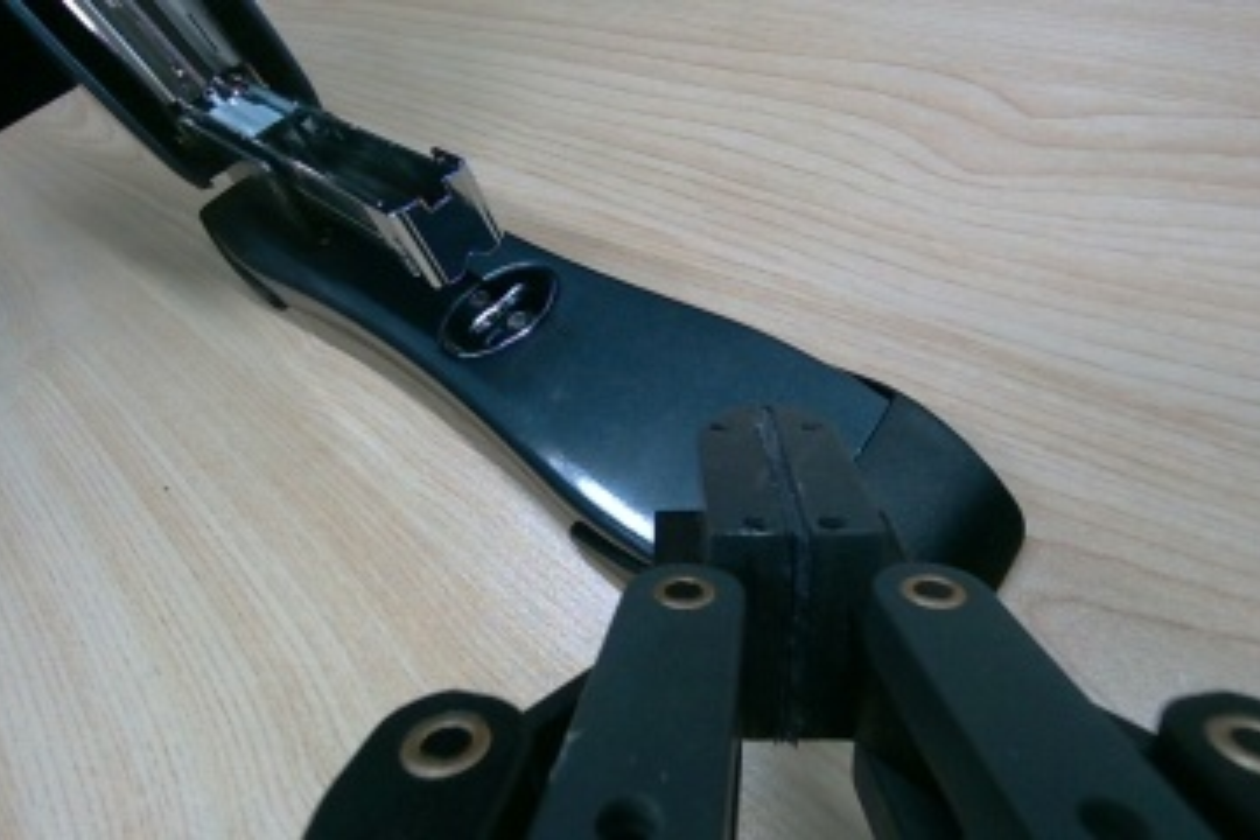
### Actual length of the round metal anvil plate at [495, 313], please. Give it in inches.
~1.0 inches

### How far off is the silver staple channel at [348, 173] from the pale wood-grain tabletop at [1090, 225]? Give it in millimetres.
~155 millimetres

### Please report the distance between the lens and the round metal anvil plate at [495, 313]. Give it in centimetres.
~16.2 centimetres

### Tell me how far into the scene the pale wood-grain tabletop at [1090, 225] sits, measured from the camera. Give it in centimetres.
~15.7 centimetres

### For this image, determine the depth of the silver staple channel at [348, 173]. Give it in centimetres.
~15.8 centimetres

